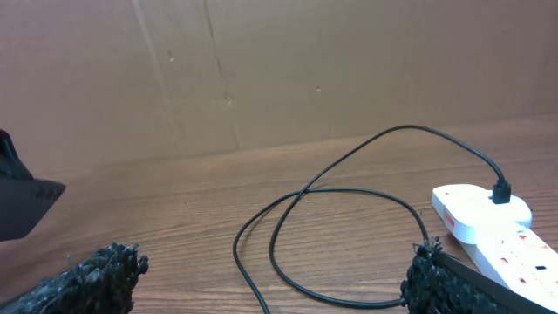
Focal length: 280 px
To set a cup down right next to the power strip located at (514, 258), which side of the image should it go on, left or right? right
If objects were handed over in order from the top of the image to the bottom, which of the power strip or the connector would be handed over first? the connector
